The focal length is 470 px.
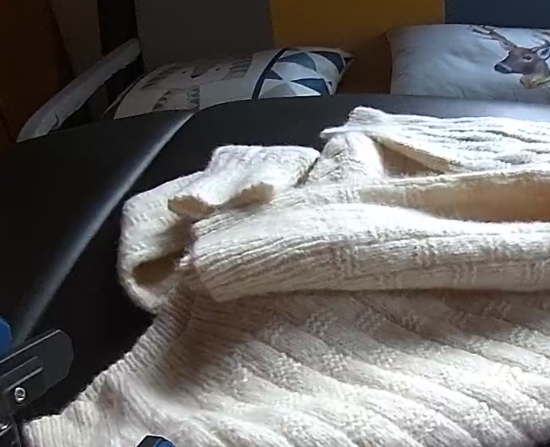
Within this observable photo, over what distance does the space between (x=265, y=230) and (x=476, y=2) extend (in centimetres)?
84.3

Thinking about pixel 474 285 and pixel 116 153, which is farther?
pixel 116 153

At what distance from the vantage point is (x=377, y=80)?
98.9cm

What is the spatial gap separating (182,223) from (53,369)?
0.645 feet

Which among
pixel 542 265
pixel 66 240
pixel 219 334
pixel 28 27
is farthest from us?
pixel 28 27

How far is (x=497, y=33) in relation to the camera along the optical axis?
0.76 m

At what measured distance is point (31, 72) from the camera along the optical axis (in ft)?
4.57

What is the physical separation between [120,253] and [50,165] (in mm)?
368

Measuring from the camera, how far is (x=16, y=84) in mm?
1334

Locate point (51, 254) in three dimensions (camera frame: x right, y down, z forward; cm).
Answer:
(-22.4, 2.3, 43.3)

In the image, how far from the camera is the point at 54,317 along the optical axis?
36.1 cm

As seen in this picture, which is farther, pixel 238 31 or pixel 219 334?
pixel 238 31

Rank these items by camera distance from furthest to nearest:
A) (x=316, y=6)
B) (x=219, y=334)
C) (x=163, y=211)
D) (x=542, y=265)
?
(x=316, y=6) > (x=163, y=211) > (x=219, y=334) > (x=542, y=265)

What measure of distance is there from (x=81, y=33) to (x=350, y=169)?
1.48 m

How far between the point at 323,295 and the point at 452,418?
0.10m

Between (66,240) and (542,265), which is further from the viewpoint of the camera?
(66,240)

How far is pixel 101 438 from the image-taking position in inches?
8.42

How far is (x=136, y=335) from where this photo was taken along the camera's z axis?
31.4 centimetres

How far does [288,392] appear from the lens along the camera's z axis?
205 millimetres

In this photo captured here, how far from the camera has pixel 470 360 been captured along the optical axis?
19.9cm

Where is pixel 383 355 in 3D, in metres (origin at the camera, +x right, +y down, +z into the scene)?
(0.050, 0.062, 0.212)

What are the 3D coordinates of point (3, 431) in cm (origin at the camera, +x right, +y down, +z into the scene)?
(-7.3, 4.8, 9.8)

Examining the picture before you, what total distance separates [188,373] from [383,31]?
2.908 ft
